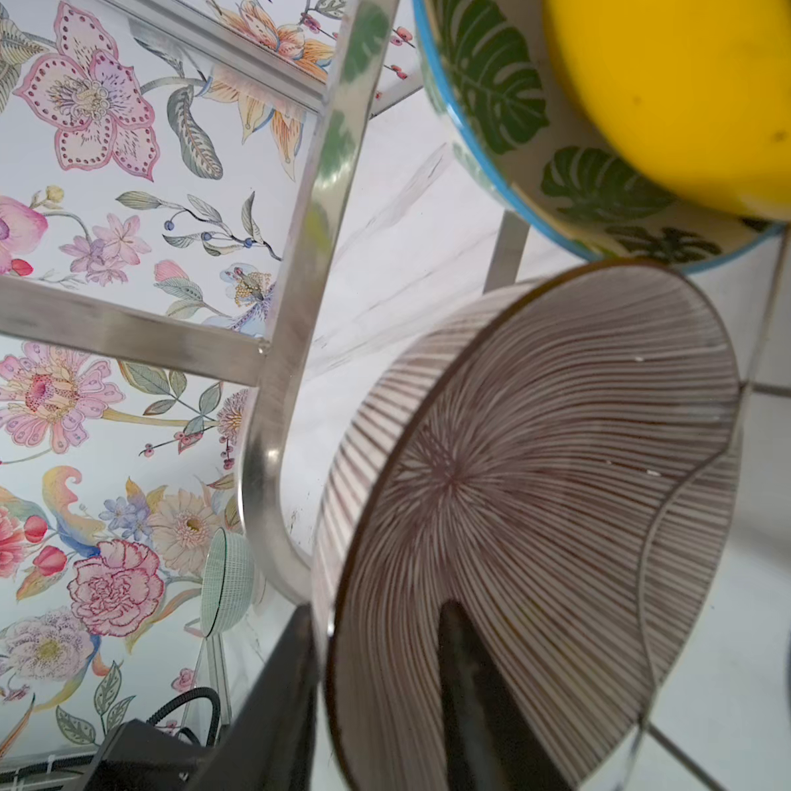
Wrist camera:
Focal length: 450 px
Looking at the picture, would you say the leaf bowl @ (529,148) is left or right of the dish rack @ (109,333)?

right

Considering only the image's vertical axis, to reach the dish rack @ (109,333), which way does the leaf bowl @ (529,148) need to move?

down

Suppose the gripper extends 50 millimeters forward. Do the fingertips end up beyond the point level with the leaf bowl @ (529,148)?

yes

do the fingertips undershoot the dish rack @ (109,333) when the gripper goes 20 millimeters forward?

yes

